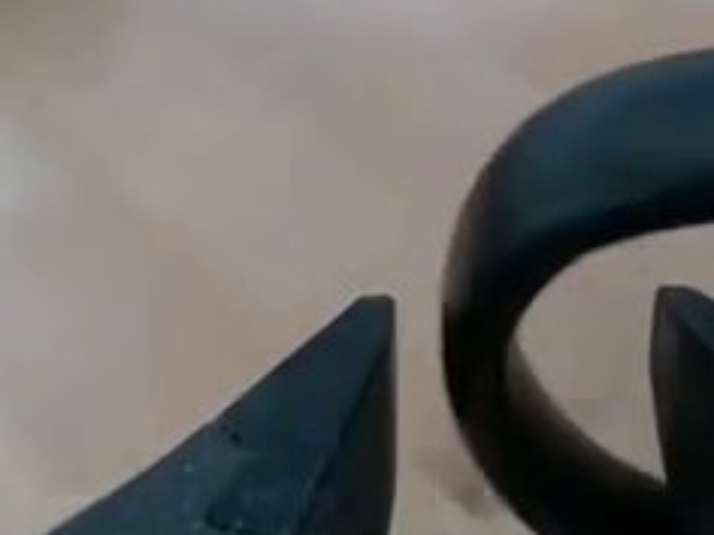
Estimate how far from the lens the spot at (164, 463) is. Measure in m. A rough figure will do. Roughly 0.07 meters.
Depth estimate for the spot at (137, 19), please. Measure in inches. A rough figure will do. I'd say 12 inches.
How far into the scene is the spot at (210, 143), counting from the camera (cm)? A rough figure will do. Looks like 24 centimeters.
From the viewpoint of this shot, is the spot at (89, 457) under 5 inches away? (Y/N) N.
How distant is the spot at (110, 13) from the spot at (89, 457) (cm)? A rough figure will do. Estimated: 18 centimeters.
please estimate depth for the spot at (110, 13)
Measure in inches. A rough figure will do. I'd estimate 12 inches.
